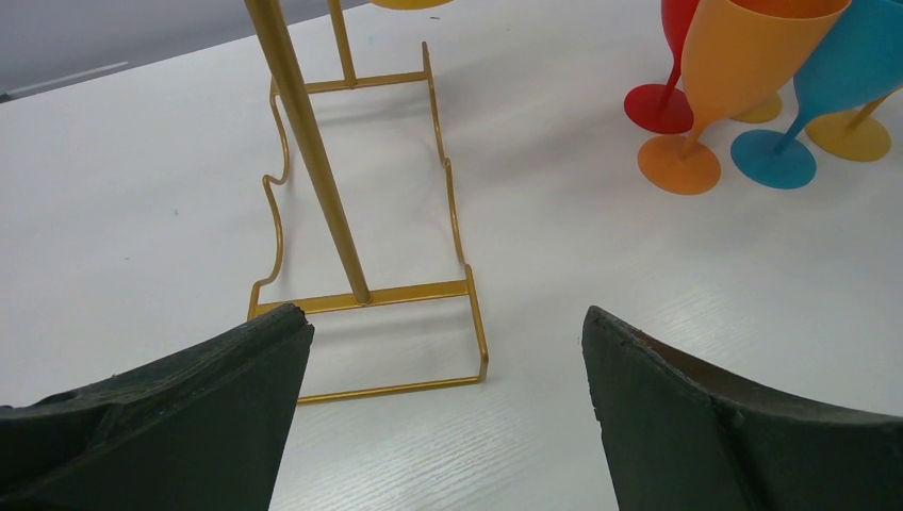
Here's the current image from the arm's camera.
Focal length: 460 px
Going 39 millimetres along the direction the fingers point: short of the gold rack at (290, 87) still? yes
Would the tool's pointing direction hit within 30 millimetres of the gold rack? no
